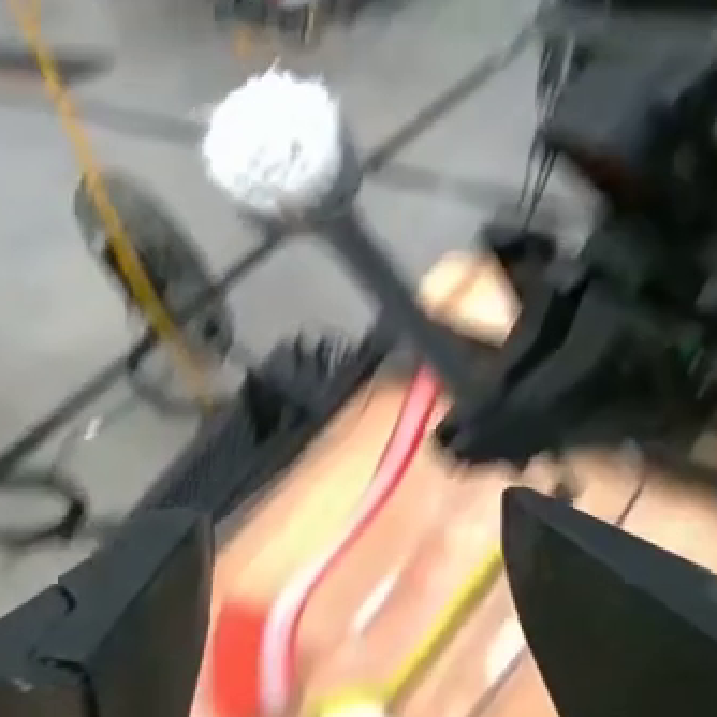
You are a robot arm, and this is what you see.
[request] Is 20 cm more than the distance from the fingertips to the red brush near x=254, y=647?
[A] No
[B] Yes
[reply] [A]
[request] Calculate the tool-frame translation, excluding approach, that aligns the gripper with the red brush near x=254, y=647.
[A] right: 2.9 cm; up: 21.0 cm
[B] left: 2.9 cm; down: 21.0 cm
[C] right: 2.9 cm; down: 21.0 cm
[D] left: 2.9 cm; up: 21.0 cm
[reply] [B]
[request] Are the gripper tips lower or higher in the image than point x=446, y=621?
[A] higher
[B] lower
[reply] [A]
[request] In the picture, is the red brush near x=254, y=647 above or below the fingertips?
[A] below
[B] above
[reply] [A]
